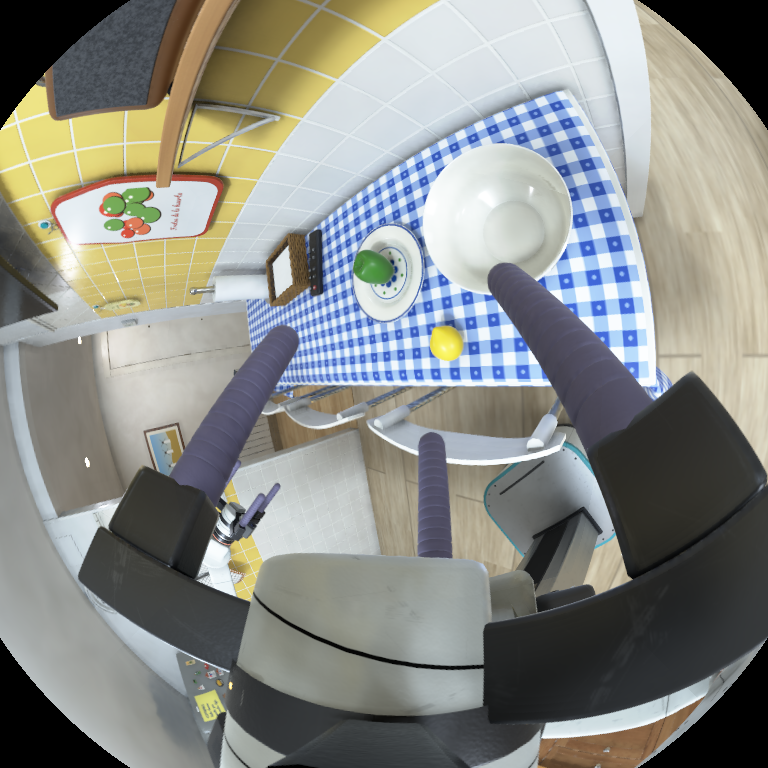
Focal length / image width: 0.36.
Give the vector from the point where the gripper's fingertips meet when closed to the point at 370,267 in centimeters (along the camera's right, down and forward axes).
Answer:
(-3.6, -20.5, 34.9)

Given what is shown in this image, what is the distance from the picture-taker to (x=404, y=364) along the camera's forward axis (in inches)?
22.60

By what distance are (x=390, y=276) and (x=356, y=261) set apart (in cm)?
7.5

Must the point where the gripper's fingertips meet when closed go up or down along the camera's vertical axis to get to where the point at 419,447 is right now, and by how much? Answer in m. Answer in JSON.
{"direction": "down", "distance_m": 0.052}

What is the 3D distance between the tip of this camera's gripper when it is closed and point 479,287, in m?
0.26

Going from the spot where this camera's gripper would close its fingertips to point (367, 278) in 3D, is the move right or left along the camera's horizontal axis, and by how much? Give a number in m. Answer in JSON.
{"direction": "left", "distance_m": 0.042}

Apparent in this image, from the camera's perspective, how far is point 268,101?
0.779ft

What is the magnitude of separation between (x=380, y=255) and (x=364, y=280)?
5.9 cm

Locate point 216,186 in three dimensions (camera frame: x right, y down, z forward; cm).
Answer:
(-34.4, -40.6, 39.4)

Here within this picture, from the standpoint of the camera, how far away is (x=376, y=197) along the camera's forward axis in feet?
1.77

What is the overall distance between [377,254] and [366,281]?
58mm

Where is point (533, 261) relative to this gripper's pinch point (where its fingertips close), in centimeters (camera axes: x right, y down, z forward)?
(20.5, -16.3, 19.4)

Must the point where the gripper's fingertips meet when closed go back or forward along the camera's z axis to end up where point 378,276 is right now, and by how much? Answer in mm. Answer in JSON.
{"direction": "forward", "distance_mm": 367}

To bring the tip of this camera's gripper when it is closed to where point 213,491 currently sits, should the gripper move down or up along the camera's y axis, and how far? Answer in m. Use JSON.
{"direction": "down", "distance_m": 0.044}

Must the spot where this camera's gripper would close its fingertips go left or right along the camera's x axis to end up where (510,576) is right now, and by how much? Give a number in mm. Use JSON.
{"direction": "right", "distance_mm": 17}

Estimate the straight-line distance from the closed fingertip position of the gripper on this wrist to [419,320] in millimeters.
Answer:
408

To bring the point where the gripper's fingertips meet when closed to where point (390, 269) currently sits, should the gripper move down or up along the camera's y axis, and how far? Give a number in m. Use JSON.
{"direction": "up", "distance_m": 0.212}

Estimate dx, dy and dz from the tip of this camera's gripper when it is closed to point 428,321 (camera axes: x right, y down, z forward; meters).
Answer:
(0.074, -0.105, 0.373)

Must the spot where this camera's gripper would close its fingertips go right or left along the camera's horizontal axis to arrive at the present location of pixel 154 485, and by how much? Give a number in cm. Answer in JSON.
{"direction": "left", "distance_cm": 7.3}

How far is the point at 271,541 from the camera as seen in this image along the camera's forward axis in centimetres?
154.1
